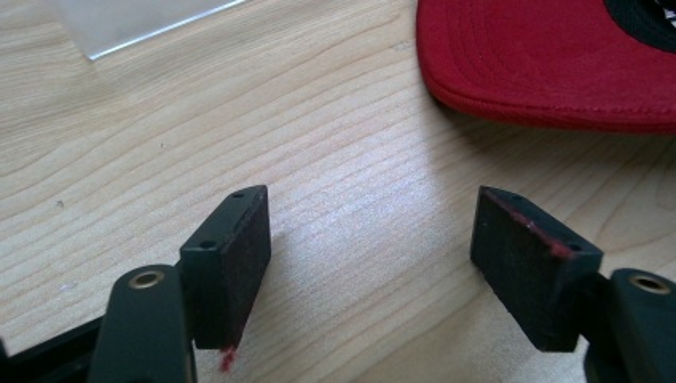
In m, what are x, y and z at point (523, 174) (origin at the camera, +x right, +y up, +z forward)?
(0.090, 0.008, 0.167)

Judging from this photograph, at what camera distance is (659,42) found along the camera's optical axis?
178mm

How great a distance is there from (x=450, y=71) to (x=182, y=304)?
0.162 metres

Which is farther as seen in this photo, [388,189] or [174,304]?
[388,189]

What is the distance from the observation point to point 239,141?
0.167 m

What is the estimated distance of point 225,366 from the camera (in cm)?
12.2

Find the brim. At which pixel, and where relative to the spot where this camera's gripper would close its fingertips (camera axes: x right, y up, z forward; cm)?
(550, 67), offset (9.7, 7.0, 5.9)

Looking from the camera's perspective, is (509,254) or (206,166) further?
(206,166)

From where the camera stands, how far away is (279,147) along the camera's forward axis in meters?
0.167

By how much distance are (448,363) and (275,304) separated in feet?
0.229

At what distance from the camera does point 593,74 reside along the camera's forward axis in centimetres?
16.8

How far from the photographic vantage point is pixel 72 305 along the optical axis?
0.419ft

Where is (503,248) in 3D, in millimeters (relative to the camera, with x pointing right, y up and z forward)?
(45, -15, 94)

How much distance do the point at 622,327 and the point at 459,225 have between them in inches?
3.70

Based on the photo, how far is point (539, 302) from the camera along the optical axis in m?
0.080

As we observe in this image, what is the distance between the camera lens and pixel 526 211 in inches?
3.51

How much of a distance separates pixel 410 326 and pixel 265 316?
56 mm
